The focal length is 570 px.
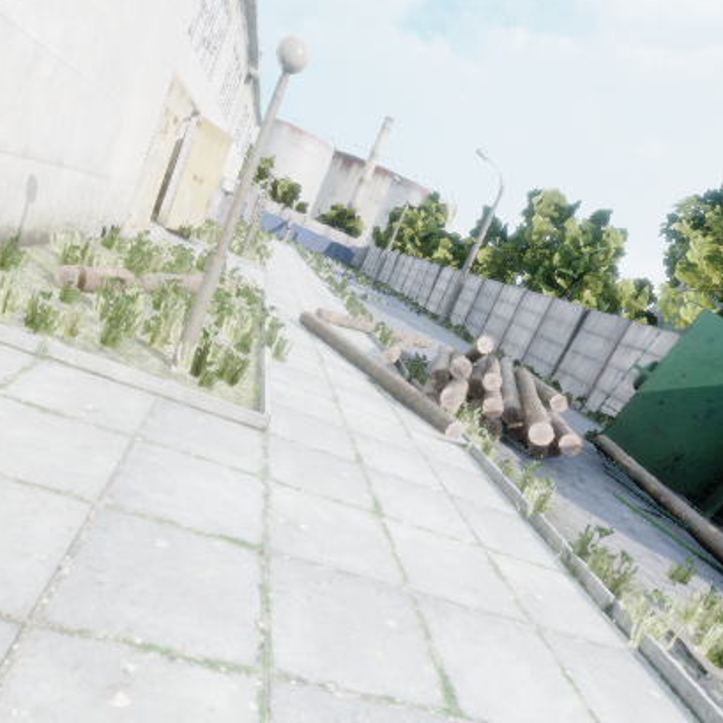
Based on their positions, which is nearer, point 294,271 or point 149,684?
point 149,684

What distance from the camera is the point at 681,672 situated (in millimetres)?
3858

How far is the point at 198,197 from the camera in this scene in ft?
68.7

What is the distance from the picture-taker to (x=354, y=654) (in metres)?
2.86

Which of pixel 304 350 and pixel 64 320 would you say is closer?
pixel 64 320

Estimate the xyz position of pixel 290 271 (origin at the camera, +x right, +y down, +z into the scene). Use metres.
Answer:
(-3.24, -4.08, 26.20)

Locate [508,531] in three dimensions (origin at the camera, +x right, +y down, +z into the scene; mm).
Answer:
(1457, 1693, 5537)

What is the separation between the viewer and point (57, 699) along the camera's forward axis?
198 cm

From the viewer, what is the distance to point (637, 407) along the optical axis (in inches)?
461

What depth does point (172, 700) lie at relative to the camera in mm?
2164

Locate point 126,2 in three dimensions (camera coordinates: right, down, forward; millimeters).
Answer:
(-3654, -5558, 9040)

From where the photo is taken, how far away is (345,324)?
15.0 m

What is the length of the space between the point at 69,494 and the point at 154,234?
50.8ft

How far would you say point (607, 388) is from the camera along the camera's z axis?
2091 cm

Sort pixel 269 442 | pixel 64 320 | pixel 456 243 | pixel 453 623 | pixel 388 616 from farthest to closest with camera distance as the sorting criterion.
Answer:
pixel 456 243, pixel 64 320, pixel 269 442, pixel 453 623, pixel 388 616

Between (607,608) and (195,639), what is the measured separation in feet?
11.8

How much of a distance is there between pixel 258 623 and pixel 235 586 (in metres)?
0.28

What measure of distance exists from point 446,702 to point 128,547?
1827 millimetres

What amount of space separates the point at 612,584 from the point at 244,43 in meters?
24.2

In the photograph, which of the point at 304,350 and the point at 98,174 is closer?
the point at 304,350

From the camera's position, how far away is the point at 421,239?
66.4 meters

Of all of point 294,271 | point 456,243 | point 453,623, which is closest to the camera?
point 453,623

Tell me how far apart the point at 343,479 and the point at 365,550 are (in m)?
1.13
